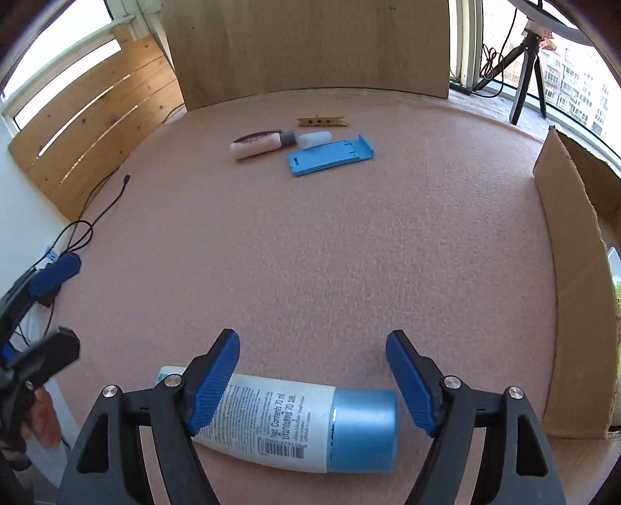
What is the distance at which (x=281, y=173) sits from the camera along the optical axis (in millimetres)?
212

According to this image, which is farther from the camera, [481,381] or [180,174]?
[180,174]

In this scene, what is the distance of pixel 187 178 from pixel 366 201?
21.5 cm

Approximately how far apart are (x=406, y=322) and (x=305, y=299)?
6.2 cm

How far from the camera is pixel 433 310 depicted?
127 mm

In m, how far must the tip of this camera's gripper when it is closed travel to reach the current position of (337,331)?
0.014

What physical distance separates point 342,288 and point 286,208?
83mm

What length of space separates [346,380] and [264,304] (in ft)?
0.226

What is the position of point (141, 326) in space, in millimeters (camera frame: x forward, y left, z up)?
(161, 143, -48)

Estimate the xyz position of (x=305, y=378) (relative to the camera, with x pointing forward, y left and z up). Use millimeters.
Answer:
(124, 3, -60)

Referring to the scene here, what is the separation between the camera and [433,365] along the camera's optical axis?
8.0cm

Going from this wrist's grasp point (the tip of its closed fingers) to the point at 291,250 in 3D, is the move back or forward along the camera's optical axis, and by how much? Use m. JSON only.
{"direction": "forward", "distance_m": 0.037}

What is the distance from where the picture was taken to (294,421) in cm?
8.9

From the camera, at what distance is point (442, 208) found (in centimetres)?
16.0

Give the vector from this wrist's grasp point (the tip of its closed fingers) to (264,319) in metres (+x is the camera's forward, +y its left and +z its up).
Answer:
(0.016, 0.031, 0.006)

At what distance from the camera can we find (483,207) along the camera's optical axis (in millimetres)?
153

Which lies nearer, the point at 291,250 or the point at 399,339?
the point at 399,339

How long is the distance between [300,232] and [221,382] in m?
0.117

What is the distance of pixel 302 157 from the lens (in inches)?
8.28

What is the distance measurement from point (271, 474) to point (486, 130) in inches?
15.57

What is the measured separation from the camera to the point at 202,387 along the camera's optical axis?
0.071 meters

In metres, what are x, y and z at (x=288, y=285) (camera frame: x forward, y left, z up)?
(0.154, 0.015, -0.010)

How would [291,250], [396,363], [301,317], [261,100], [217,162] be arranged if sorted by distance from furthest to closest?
1. [261,100]
2. [217,162]
3. [291,250]
4. [301,317]
5. [396,363]

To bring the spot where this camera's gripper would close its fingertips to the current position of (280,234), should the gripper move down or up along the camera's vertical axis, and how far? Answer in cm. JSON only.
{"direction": "up", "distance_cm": 6.3}

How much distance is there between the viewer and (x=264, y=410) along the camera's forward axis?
0.094 meters

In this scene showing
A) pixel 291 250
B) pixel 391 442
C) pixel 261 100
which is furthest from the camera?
pixel 261 100
